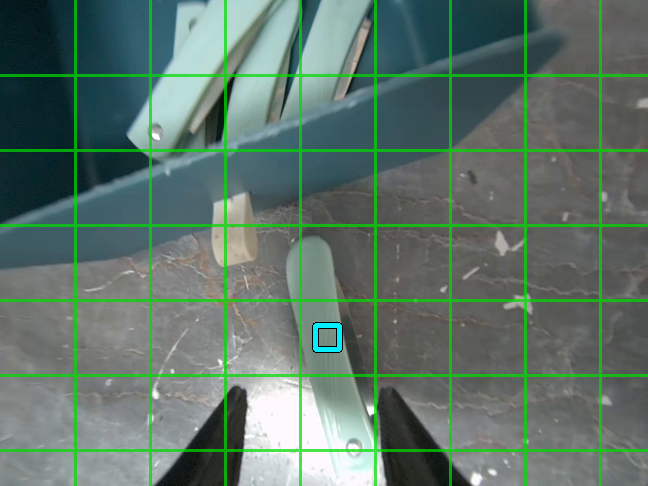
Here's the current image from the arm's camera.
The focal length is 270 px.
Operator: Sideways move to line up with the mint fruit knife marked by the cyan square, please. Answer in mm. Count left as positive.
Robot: -4
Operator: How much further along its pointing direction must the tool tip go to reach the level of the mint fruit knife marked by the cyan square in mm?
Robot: 29
